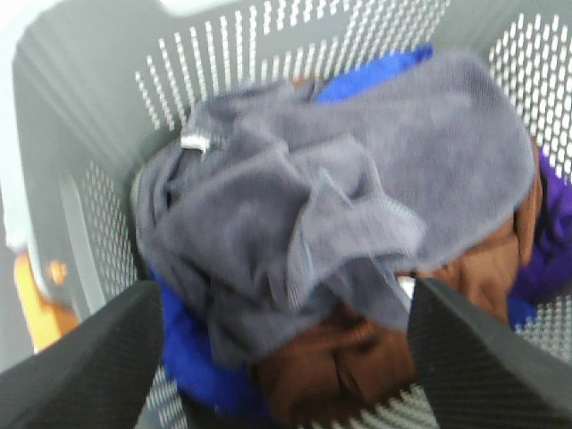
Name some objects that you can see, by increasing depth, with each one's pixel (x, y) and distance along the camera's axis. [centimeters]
1. orange object: [46, 321]; 16.3 cm
2. gray plastic laundry basket: [98, 87]; 26.2 cm
3. brown cloth: [346, 364]; 27.4 cm
4. gray cloth: [296, 207]; 28.0 cm
5. blue cloth: [187, 357]; 28.6 cm
6. blue cloth: [520, 310]; 32.9 cm
7. blue cloth: [340, 88]; 35.0 cm
8. purple cloth: [549, 269]; 36.4 cm

